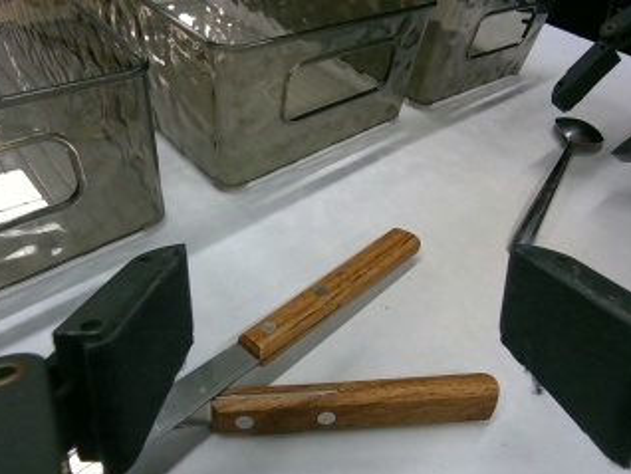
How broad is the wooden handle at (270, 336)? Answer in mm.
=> It's about 14 mm across.
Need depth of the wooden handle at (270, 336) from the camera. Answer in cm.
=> Somewhere near 15.3 cm.
